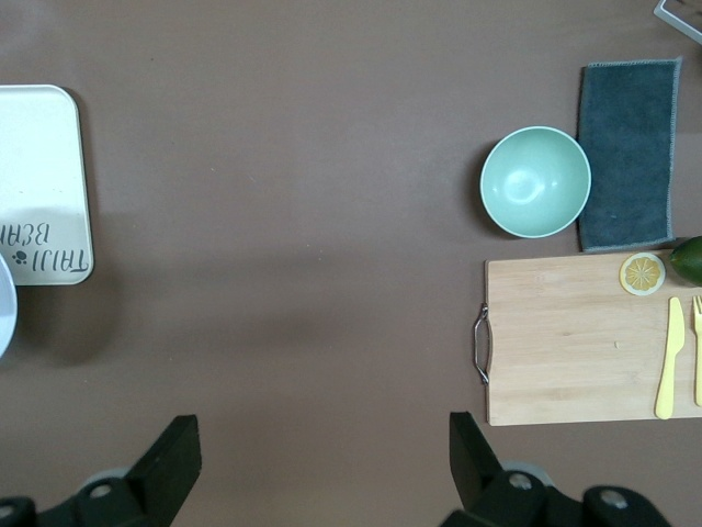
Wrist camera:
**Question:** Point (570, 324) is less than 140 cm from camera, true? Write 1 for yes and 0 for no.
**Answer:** 1

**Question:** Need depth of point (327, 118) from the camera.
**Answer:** From the viewpoint of this photo, point (327, 118) is 55.8 cm away.

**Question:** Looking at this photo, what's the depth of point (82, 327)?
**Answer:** Point (82, 327) has a depth from the camera of 60.6 cm.

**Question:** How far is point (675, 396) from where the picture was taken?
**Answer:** The camera sees point (675, 396) at a depth of 58.3 cm.

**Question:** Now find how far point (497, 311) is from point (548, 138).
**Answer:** The estimated distance from point (497, 311) to point (548, 138) is 22.9 cm.

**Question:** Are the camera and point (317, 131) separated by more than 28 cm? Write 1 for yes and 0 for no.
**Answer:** 1

